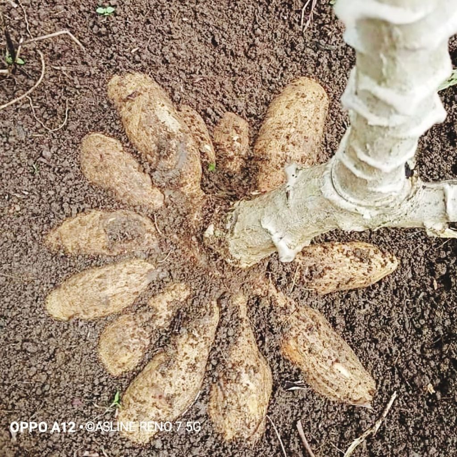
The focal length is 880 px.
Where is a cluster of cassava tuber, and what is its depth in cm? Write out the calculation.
Location: (160, 309)
Edges: (144, 76), (256, 438)
Size in pixels = sqrt((256 - 144)^2 + (438 - 76)^2) = 379 px
Actual size: about 51.1 cm
Depth = focal length * actual size / size in pixels = 880 * 51.1 / 379 = 118.6 cm
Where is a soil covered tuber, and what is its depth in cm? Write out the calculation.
Location: (242, 387)
Edges: (238, 438), (245, 298)
Size in pixels = sqrt((245 - 238)^2 + (438 - 298)^2) = 140 px
Actual size: about 18.5 cm
Depth = focal length * actual size / size in pixels = 880 * 18.5 / 140 = 116.3 cm
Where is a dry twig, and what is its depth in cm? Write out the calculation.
Location: (55, 35)
Edges: (22, 43), (76, 38)
Size in pixels = sqrt((76 - 22)^2 + (43 - 38)^2) = 54 px
Actual size: about 7.9 cm
Depth = focal length * actual size / size in pixels = 880 * 7.9 / 54 = 128.7 cm
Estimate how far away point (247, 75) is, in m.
1.31
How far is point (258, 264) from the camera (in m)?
1.19
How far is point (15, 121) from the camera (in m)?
1.23
